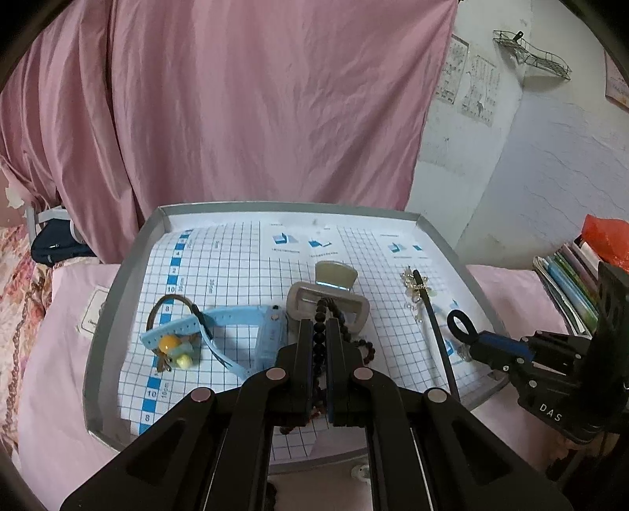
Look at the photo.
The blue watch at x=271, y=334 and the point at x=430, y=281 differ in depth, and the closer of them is the blue watch at x=271, y=334.
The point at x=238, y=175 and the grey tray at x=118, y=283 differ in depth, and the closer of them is the grey tray at x=118, y=283.
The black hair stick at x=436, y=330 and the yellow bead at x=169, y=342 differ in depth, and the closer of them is the yellow bead.
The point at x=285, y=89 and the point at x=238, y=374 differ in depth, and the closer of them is the point at x=238, y=374.
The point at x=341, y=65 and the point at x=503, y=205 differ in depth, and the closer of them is the point at x=341, y=65.
